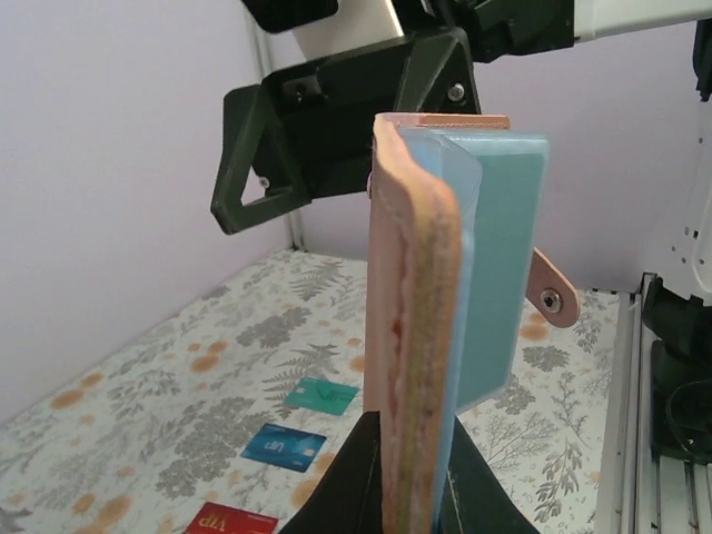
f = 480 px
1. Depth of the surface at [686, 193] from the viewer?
around 0.701 m
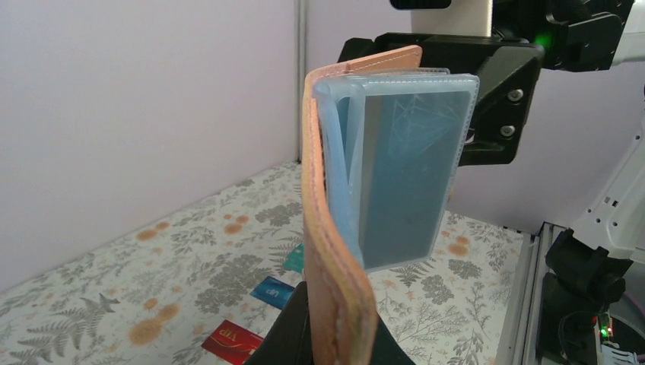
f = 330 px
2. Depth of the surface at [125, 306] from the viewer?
around 0.528 m
